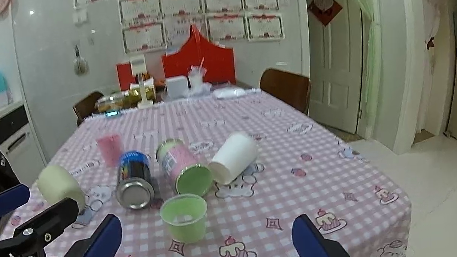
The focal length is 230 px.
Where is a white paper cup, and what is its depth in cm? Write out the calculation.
Pixel: (239, 152)
Endpoints: (215, 181), (250, 137)
Span in pixels = sqrt((250 - 215)^2 + (181 - 137)^2) = 56 px
Real span: about 10.6 cm
Depth = focal length * real span / span in pixels = 230 * 10.6 / 56 = 43.5 cm
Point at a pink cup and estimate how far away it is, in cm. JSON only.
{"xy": [109, 145], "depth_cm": 50.7}
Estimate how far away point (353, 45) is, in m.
1.77
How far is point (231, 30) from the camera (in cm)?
137.7
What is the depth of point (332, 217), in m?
0.31
